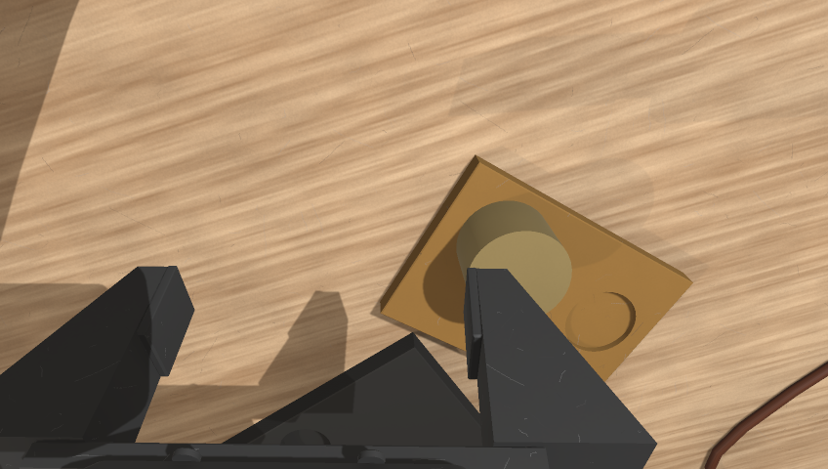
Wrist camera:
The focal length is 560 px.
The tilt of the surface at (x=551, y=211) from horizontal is 1 degree.
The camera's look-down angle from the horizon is 64 degrees.
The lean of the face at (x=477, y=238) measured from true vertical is 0 degrees.
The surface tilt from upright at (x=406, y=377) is 90 degrees.
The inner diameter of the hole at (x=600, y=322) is 1.3 in.
